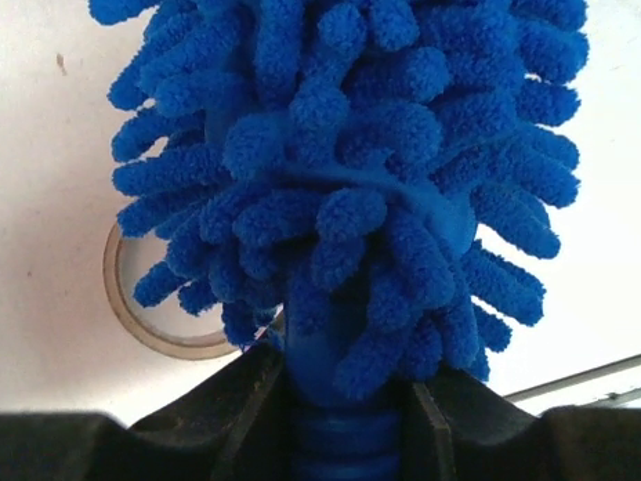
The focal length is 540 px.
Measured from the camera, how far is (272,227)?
100 millimetres

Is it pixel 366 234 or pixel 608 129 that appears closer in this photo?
pixel 366 234

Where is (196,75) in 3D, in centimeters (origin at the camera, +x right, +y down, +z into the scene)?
(-2.3, -3.1, 10.4)

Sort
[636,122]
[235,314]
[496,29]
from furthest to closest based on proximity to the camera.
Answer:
[636,122] → [235,314] → [496,29]

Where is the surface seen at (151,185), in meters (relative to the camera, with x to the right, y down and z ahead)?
(-0.035, -0.011, 0.114)

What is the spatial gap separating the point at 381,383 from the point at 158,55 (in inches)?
3.16

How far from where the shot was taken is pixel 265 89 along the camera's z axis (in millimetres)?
101

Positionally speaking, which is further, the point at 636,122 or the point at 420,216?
the point at 636,122

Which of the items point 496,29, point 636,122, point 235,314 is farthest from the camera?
point 636,122

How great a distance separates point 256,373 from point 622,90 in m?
0.27

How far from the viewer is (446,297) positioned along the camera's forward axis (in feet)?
0.31

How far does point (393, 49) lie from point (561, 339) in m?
0.24

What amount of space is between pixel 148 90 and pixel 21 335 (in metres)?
0.23

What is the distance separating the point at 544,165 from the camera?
10.6 cm

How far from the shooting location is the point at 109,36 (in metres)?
0.29

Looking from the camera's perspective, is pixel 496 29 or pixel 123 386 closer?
pixel 496 29

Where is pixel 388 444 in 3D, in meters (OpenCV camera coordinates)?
(0.014, 0.041, 0.107)

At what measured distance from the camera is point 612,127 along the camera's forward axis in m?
0.28

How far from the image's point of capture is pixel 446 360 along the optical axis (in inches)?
4.11

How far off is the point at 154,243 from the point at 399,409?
212 millimetres

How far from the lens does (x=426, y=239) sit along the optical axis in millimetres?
97

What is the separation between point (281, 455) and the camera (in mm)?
100

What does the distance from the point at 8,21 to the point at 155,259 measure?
0.14m
